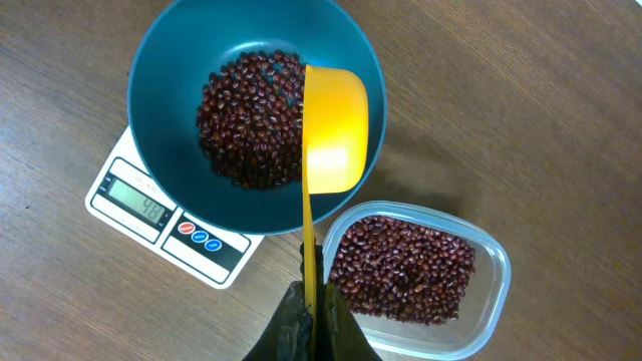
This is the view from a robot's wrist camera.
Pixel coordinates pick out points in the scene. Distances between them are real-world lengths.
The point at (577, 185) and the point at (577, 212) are 3 cm apart.
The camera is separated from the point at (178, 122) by 25 cm.
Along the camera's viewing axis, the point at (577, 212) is 35 cm out.
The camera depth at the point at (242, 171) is 27 cm.
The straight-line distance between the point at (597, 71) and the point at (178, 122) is 42 cm.
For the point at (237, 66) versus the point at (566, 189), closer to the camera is the point at (237, 66).
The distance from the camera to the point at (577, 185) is 35 cm.
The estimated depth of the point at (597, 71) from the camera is 34 cm.
